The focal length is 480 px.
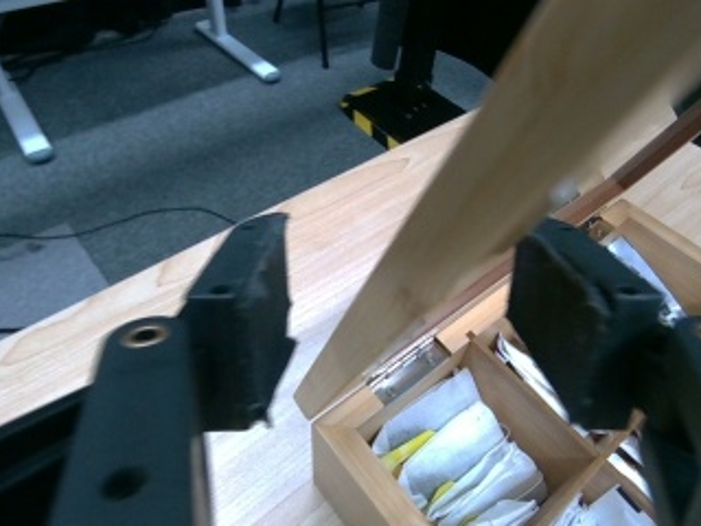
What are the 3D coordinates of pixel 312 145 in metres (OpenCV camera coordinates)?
(-0.120, -0.371, 1.512)

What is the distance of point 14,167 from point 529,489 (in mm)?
1594

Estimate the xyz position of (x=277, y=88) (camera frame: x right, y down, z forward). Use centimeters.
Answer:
(-26.2, -62.6, 171.9)

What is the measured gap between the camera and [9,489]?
0.063m

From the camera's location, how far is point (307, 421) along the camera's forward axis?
0.845ft

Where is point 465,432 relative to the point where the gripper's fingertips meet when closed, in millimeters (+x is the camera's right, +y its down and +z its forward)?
(37, 73, 96)

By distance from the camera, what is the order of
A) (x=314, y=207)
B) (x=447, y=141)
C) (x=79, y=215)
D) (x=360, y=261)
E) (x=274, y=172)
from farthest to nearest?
(x=274, y=172)
(x=79, y=215)
(x=447, y=141)
(x=314, y=207)
(x=360, y=261)

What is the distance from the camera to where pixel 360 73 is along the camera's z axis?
71.66 inches

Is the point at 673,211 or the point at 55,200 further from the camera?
the point at 55,200

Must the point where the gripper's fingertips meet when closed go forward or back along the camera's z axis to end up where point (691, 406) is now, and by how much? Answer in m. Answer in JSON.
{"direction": "back", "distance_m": 0.054}

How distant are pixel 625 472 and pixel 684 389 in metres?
0.154

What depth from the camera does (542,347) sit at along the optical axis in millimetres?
90

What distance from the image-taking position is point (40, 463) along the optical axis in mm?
66

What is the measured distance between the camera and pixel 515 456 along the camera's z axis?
7.81 inches

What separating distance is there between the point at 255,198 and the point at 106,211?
387 millimetres

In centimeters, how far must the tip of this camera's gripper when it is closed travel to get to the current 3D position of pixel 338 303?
20.3

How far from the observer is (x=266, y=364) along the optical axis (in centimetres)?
8.7

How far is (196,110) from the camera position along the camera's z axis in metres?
1.602

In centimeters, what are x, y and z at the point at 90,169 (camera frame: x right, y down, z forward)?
(-73.8, -26.5, 137.6)

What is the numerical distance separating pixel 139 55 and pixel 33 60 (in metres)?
0.343

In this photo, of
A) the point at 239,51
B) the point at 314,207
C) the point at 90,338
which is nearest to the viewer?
the point at 90,338

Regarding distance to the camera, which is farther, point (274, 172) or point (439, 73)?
point (439, 73)

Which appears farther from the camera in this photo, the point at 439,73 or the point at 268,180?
the point at 439,73

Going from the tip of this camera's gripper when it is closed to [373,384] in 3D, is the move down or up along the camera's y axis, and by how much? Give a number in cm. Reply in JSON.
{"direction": "down", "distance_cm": 4.8}

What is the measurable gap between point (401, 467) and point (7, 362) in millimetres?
228

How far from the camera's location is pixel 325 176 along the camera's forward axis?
142.3 centimetres

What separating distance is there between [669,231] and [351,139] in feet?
4.429
